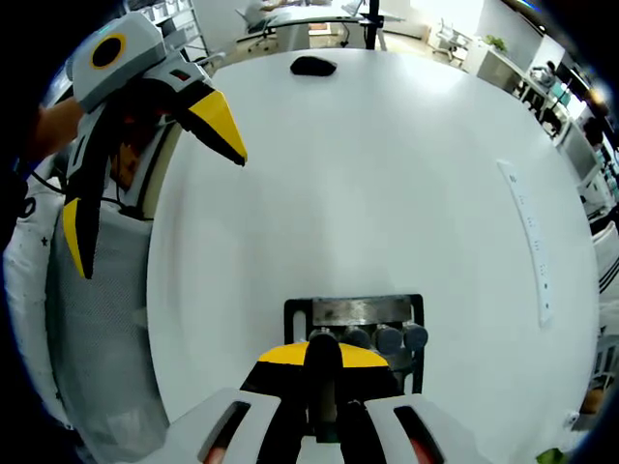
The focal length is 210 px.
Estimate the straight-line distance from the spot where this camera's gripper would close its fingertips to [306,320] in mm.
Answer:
58

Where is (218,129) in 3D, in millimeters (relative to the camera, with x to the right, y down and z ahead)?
(-48, -56, 78)

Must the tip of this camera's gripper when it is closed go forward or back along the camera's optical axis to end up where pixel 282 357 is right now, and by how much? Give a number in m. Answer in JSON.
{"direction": "back", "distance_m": 0.042}

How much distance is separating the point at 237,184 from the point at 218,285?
12.3 cm

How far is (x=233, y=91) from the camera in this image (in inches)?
11.83

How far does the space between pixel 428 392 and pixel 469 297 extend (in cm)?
11.7

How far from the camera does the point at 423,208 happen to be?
0.215m

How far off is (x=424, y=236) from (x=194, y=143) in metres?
0.359

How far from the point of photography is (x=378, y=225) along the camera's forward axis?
0.688ft

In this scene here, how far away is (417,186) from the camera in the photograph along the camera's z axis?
224 millimetres

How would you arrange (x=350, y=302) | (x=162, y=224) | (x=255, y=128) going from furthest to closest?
(x=255, y=128) > (x=162, y=224) > (x=350, y=302)

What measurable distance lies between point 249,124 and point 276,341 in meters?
0.299

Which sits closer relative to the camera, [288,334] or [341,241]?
[288,334]

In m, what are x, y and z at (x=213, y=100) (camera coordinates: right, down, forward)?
(-0.054, -0.075, 0.074)

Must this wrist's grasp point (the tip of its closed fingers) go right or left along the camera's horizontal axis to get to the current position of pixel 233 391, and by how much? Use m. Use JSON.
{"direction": "left", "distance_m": 0.034}

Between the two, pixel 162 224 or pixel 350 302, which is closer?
pixel 350 302

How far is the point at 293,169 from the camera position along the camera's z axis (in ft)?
0.762

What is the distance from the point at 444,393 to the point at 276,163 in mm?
341

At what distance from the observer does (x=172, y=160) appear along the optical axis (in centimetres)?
25.2

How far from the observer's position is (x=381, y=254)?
20.1cm

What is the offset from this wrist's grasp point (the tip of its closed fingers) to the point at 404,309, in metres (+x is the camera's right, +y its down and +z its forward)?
(0.061, -0.013, 0.017)

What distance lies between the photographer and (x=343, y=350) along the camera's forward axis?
0.093 m

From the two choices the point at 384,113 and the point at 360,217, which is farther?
the point at 384,113

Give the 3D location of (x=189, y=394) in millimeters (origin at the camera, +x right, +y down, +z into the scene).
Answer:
(-153, 175, 156)

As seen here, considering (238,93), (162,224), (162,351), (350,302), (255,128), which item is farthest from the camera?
(238,93)

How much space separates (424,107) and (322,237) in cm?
31.4

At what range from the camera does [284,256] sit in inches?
7.98
